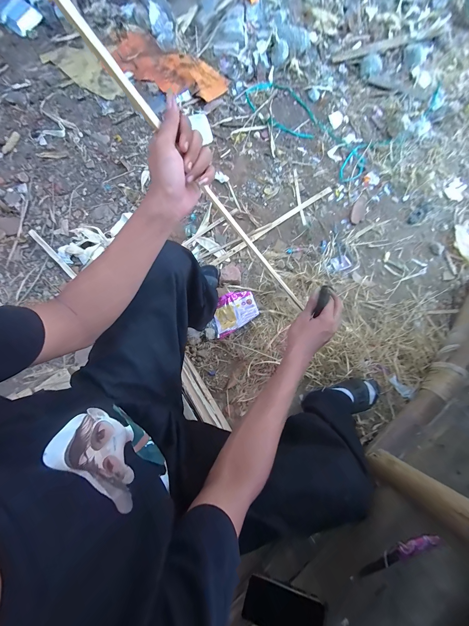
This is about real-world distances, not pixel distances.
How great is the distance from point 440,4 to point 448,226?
1.255m

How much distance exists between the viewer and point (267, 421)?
0.371 m

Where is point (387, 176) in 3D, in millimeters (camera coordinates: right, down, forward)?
(681, -607, 1060)

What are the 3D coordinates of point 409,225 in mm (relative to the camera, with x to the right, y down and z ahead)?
(746, -371, 1018)

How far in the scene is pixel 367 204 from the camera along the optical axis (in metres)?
1.050

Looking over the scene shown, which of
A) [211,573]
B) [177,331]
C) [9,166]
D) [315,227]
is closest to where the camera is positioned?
[211,573]

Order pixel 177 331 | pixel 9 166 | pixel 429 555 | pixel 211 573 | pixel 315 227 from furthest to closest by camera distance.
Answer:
1. pixel 9 166
2. pixel 315 227
3. pixel 429 555
4. pixel 177 331
5. pixel 211 573

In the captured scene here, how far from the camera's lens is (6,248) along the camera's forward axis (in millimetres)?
1022

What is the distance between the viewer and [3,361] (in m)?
0.247

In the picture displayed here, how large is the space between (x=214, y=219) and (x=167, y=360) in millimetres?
759

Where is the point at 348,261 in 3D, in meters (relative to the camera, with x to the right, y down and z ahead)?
(0.473, -0.215, 0.989)

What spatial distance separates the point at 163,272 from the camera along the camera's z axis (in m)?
0.441

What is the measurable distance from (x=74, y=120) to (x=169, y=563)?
172.1 cm

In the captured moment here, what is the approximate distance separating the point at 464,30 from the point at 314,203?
1250 millimetres

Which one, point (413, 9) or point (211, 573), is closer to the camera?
point (211, 573)

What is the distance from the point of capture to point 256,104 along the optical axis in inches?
46.50

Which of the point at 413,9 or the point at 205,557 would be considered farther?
the point at 413,9

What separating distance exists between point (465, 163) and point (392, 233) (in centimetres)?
49.2

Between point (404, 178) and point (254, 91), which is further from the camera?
point (254, 91)

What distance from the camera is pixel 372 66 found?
46.65 inches

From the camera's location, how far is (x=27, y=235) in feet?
3.390

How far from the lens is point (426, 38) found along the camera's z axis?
3.943ft

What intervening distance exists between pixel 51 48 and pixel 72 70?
0.577ft
